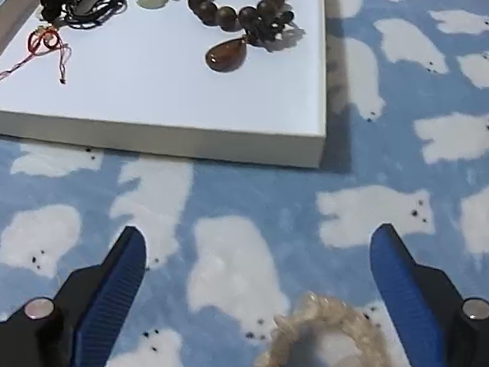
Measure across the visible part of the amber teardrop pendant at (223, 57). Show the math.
Physical span ~ 3.3 cm
Edges: (207, 63), (245, 50)
Apparent span = sqrt((245 - 207)**2 + (63 - 50)**2) = 40 px
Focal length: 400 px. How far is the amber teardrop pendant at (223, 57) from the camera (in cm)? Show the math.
Depth = focal length * physical span / apparent span = 400 * 3.3 / 40 = 33.0 cm
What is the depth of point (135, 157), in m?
0.262
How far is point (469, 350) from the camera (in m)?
0.063
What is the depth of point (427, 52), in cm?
32.5
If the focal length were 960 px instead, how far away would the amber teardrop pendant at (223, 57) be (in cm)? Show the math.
Depth = focal length * physical span / apparent span = 960 * 3.3 / 40 = 79.2 cm
